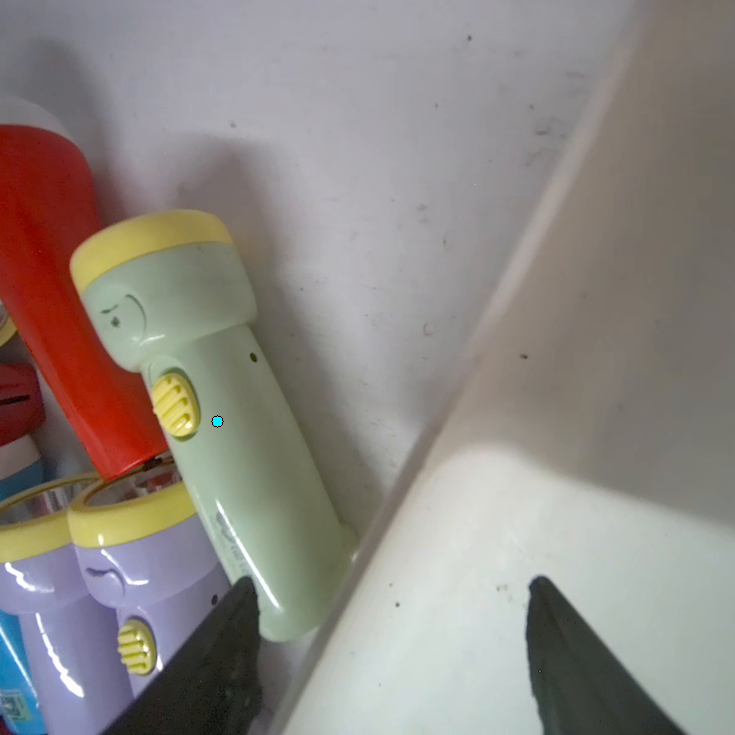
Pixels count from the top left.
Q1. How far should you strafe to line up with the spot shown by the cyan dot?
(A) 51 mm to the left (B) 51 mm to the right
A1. (A)

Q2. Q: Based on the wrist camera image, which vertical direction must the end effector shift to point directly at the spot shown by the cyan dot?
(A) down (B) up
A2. (B)

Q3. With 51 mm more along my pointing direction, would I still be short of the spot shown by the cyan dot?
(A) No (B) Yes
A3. (A)

